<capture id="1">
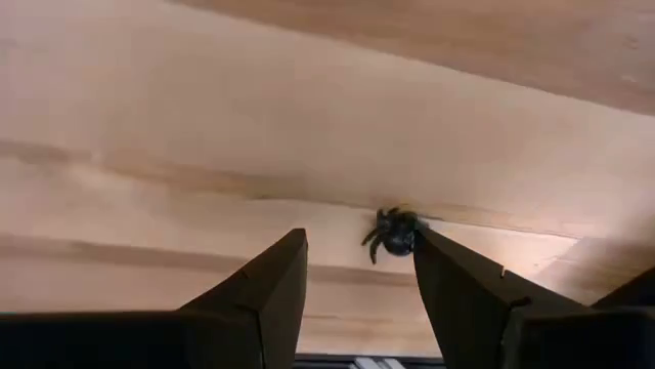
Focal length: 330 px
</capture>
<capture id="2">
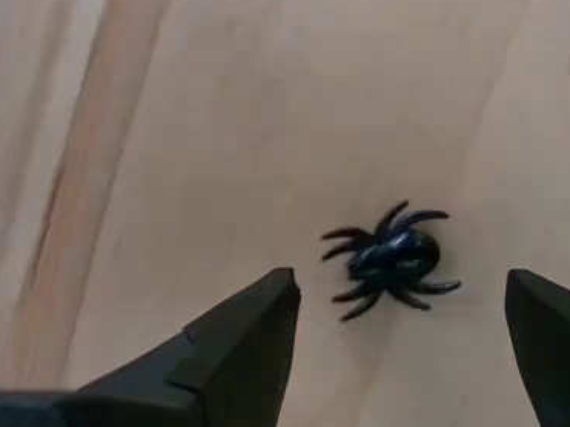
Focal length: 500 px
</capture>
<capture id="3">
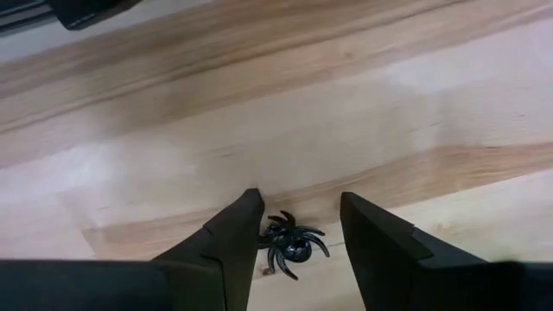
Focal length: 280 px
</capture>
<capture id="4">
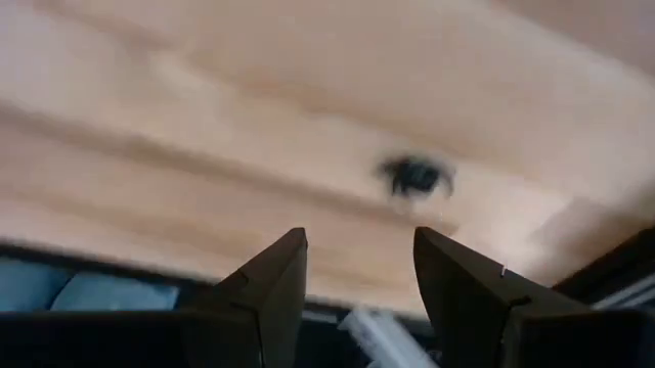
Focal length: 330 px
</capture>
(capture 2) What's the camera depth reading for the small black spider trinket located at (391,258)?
Approximately 0.122 m.
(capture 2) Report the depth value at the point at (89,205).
About 0.122 m.
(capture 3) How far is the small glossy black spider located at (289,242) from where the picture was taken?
Roughly 0.107 m.
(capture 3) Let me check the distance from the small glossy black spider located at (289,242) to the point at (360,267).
Somewhere around 0.030 m.
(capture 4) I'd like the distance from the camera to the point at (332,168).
0.135 m or so.
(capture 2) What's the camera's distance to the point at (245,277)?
That's 0.125 m.
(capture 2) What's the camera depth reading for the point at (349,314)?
Maybe 0.127 m.
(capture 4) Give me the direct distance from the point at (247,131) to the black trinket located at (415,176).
Just about 0.068 m.
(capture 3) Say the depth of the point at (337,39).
Roughly 0.078 m from the viewpoint.
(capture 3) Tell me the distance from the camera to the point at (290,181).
Maybe 0.096 m.
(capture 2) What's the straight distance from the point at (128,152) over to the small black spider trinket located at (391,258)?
I get 0.066 m.
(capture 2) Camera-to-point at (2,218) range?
The point at (2,218) sits about 0.123 m away.
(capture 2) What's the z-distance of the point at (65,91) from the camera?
Roughly 0.117 m from the viewpoint.
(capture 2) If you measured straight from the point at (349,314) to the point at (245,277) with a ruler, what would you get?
I'd say 0.028 m.
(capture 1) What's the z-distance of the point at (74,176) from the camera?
Around 0.096 m.
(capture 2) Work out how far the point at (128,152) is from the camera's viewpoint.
It's 0.120 m away.
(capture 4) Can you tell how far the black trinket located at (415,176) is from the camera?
The black trinket located at (415,176) sits about 0.134 m away.
